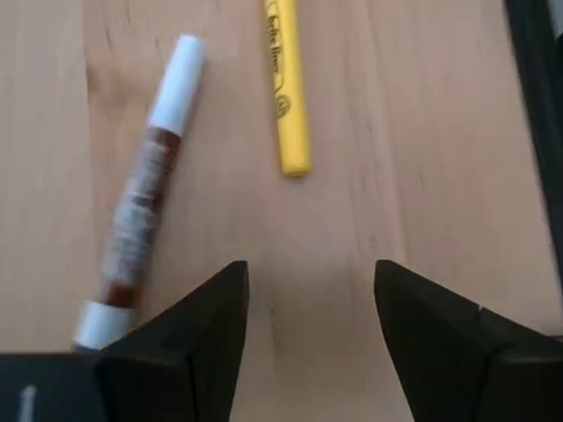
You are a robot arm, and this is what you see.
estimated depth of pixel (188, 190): 4.5in
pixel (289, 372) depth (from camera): 4.5in
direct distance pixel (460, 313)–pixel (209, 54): 4.1in
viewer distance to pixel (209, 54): 4.8in
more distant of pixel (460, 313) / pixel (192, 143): pixel (192, 143)
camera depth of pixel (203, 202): 4.5in
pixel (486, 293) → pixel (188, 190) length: 4.2in
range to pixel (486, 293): 5.1in
